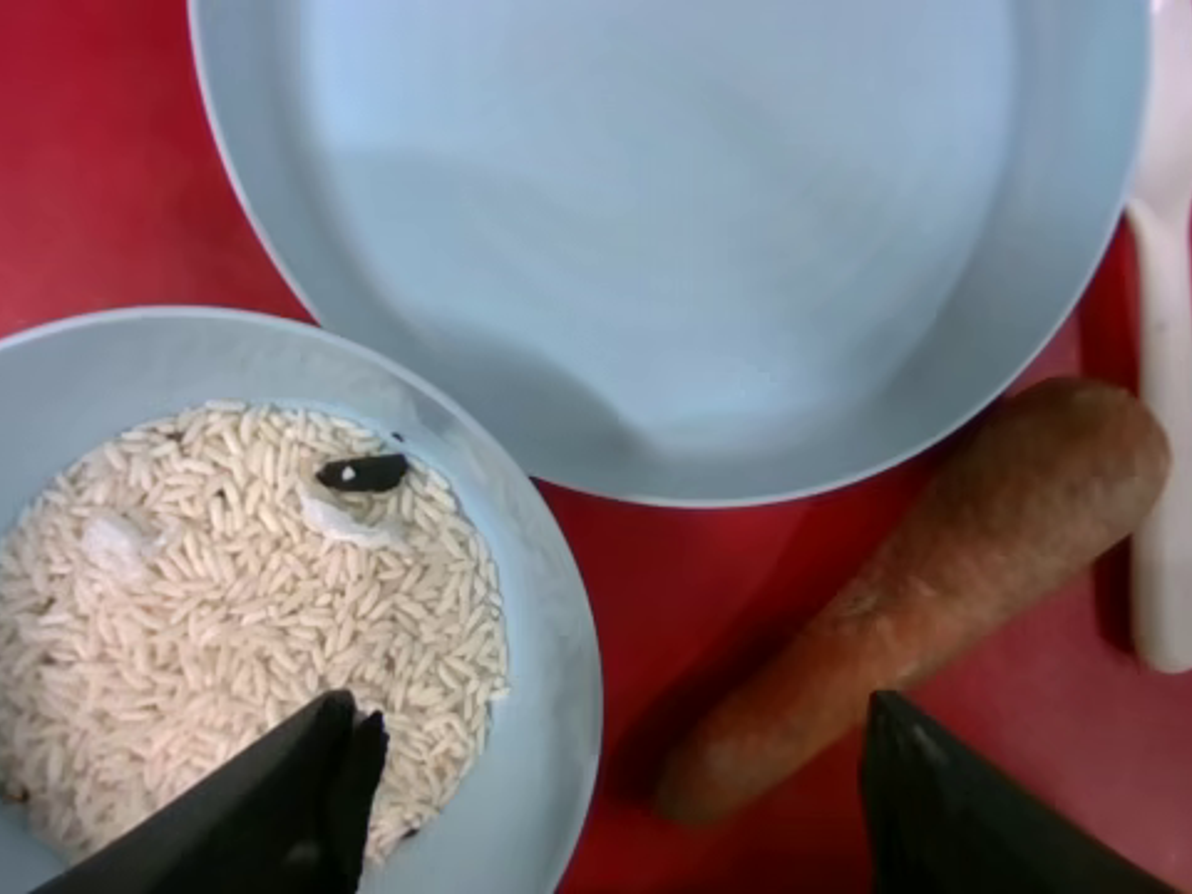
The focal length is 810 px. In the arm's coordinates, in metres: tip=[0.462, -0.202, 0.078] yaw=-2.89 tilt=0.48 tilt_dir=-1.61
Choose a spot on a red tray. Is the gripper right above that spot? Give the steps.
Red tray: at (31, 207)
Where the gripper would land: (584, 668)
Offset right in the picture ≈ -0.103 m
Offset up in the picture ≈ 0.078 m
Picture right, in the arm's axes = (cos(yaw), sin(yaw)) = (cos(-2.89), sin(-2.89)) = (-0.969, -0.249)
Picture up, in the arm's axes = (-sin(yaw), cos(yaw)) = (0.249, -0.969)
Move = offset right × picture right + offset up × picture up = -0.103 × (-0.969, -0.249) + 0.078 × (0.249, -0.969) = (0.119, -0.050) m
Goal = tip + move = (0.462, -0.202) + (0.119, -0.050) = (0.581, -0.252) m
Length of the move = √(0.119² + (-0.050)²) = 0.129 m
Lined up (within 0.02 m)? 0.129 ≥ 0.02, so no
